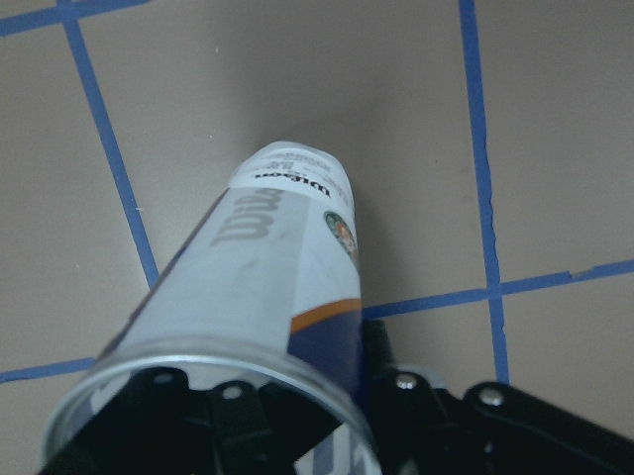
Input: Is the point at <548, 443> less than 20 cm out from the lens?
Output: yes
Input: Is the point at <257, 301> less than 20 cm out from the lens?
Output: yes
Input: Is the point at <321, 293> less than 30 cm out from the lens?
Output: yes
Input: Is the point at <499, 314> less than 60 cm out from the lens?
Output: yes
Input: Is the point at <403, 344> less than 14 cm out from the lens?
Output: no
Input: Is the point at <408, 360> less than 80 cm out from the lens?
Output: yes
